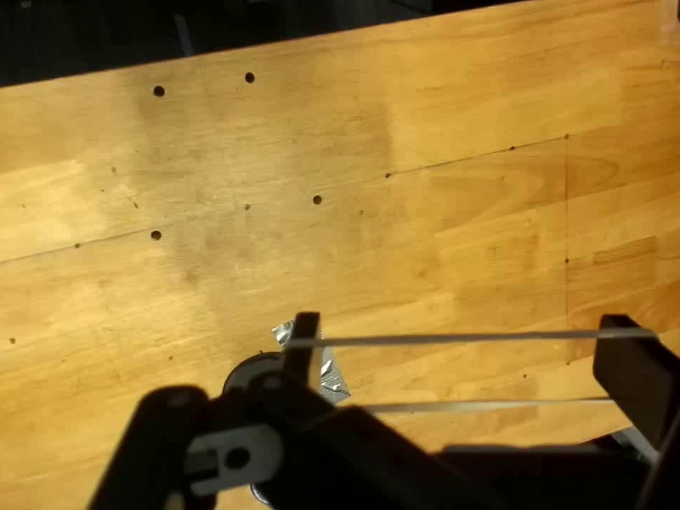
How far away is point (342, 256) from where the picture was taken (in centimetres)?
55.6

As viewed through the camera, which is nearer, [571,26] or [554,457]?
[554,457]

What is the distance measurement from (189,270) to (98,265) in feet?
0.268

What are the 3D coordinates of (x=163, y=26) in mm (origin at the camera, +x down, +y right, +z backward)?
(-491, -376, -1137)

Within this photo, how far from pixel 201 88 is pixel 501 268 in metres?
0.381

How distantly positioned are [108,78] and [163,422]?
16.85 inches

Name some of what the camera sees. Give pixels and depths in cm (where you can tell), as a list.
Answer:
- rubber band [431,341]
- wooden table [473,234]: 58.6 cm

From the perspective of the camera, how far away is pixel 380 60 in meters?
0.496

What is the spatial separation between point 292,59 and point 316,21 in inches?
28.76

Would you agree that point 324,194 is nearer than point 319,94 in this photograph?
No

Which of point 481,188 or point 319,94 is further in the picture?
point 481,188

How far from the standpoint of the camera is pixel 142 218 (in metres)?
0.495

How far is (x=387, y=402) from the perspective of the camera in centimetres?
63.5

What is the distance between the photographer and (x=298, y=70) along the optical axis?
1.583 ft

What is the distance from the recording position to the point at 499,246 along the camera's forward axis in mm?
599

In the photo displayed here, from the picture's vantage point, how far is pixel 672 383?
0.390ft

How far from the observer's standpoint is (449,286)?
60.1cm

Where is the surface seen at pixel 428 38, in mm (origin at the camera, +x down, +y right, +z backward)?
(-209, 86, -499)
